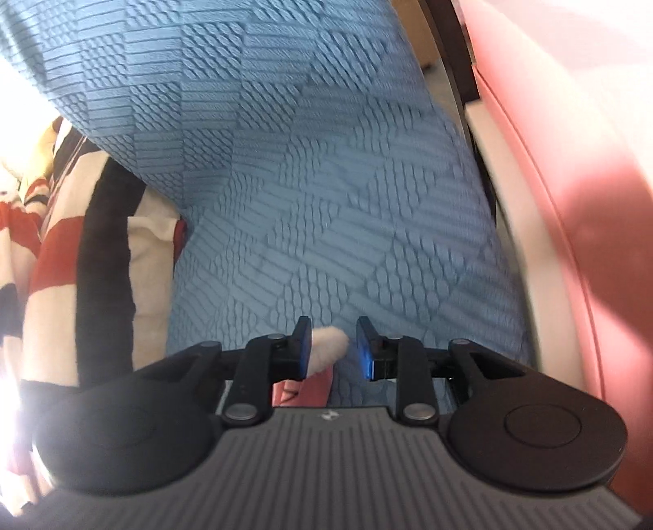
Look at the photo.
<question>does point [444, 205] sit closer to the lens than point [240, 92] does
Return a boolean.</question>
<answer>True</answer>
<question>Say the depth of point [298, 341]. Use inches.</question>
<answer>3.9</answer>
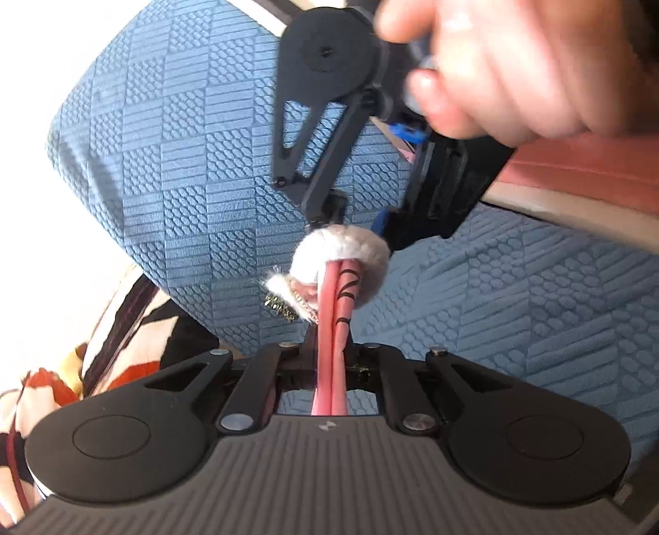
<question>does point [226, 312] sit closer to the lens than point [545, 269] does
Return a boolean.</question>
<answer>False</answer>
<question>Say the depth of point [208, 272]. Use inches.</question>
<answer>15.6</answer>
